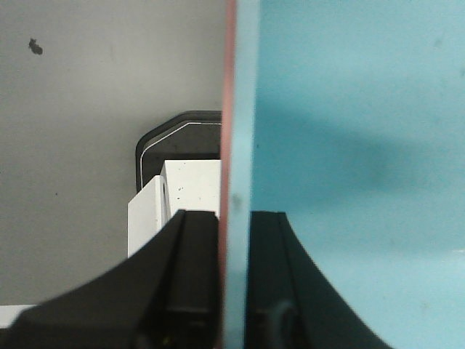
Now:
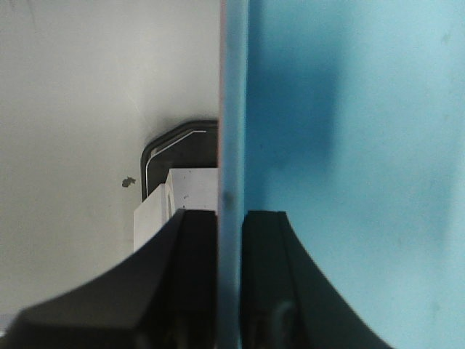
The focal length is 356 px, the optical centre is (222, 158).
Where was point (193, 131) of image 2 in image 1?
[188, 123]
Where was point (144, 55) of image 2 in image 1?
[139, 45]
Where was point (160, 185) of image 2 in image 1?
[154, 176]
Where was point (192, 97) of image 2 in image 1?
[187, 89]
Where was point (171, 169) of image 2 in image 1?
[165, 161]
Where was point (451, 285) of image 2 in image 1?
[445, 279]
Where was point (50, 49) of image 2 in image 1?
[43, 38]
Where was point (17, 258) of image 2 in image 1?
[11, 249]
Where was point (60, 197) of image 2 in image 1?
[54, 188]
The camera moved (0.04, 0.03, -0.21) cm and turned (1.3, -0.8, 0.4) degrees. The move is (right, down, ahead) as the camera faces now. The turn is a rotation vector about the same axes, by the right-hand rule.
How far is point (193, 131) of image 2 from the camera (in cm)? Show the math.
In image 1: (188, 123)
Lens distortion: small
With the camera's turn undone = (188, 123) rotated by (-1.3, 0.8, -0.4) degrees = (193, 131)
Disparity in x = 193 - 193 = 0 px, too small to triangulate
Estimated depth ~ 89.0 cm
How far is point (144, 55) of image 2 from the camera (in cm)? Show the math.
In image 1: (139, 45)
Lens distortion: small
With the camera's turn undone = (139, 45) rotated by (-1.3, 0.8, -0.4) degrees = (144, 55)
Disparity in x = 144 - 144 = 0 px, too small to triangulate
Estimated depth ~ 92.5 cm
